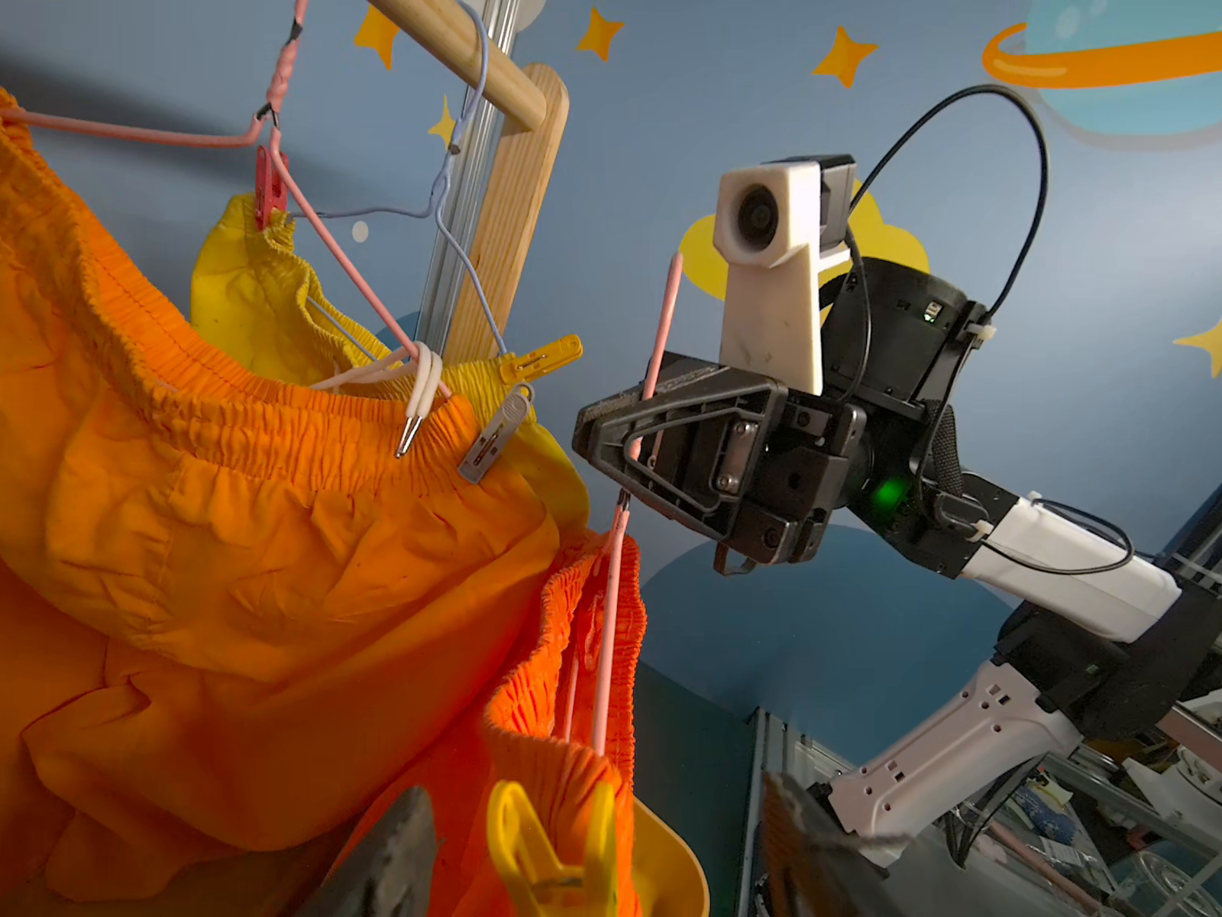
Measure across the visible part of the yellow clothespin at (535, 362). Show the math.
Real size ≈ 5.6 cm
Edge pixels: (500, 373), (582, 348)
Size in the image = √((582 - 500)² + (373 - 348)²) = 86 px
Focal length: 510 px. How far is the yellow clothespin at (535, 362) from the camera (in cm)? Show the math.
Distance = focal length × real size / size in the image = 510 × 5.6 / 86 = 33.2 cm
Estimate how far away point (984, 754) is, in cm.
42.5
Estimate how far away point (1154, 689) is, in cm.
37.1
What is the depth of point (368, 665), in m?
0.299
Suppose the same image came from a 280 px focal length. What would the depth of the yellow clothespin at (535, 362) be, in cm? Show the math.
Distance = focal length × real size / size in the image = 280 × 5.6 / 86 = 18.2 cm
